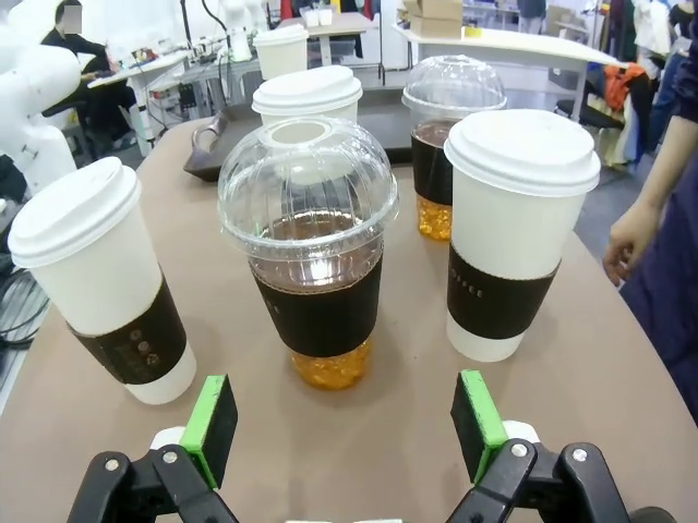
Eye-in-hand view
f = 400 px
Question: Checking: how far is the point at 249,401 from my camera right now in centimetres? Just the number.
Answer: 26.6

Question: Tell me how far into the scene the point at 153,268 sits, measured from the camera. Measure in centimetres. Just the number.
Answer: 22.0

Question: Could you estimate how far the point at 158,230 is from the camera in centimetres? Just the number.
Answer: 44.2

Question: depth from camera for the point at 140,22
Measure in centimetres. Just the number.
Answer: 172.4

